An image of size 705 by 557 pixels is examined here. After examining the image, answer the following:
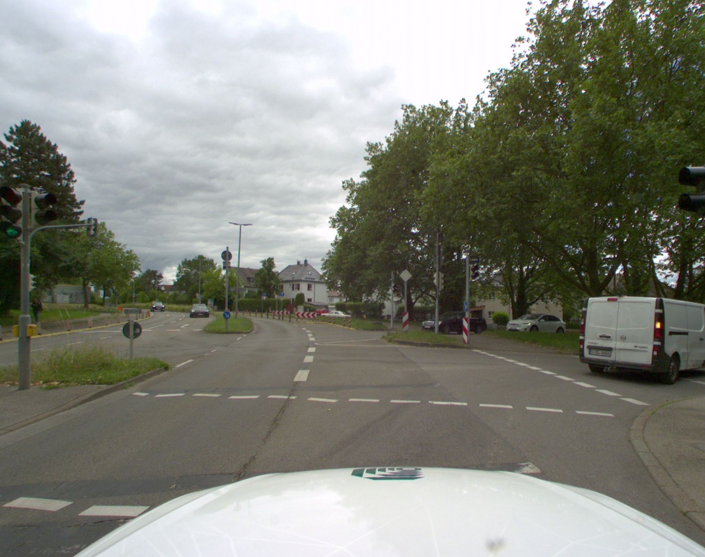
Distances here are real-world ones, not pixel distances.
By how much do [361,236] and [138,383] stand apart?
3393cm

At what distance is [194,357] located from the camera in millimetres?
13392

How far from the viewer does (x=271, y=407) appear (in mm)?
6406

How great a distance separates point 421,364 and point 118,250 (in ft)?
235

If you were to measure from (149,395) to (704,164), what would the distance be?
8.75 meters

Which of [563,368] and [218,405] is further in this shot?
[563,368]

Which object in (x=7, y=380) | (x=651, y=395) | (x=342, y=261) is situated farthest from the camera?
(x=342, y=261)

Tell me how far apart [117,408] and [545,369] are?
30.4 feet

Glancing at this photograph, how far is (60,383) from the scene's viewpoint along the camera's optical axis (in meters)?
8.13

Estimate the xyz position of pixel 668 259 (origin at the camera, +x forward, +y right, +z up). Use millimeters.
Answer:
(35514, 27492, 1626)

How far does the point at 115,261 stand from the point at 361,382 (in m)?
68.5

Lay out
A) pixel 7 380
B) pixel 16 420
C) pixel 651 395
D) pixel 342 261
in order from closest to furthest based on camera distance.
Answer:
pixel 16 420 < pixel 651 395 < pixel 7 380 < pixel 342 261

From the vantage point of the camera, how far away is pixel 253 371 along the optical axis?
1026 cm

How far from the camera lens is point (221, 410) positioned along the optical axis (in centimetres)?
645

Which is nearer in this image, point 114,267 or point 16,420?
point 16,420

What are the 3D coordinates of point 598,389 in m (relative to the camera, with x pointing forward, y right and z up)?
(7.91, 4.82, -2.14)

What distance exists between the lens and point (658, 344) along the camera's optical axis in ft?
28.4

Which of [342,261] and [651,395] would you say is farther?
[342,261]

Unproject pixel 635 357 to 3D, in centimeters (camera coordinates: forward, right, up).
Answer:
(889, 624, -169)

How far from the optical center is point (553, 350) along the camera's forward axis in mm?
15375

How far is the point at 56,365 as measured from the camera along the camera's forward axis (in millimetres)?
8701

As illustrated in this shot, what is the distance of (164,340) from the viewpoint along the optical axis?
19.8m

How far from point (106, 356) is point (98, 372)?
2.37 feet
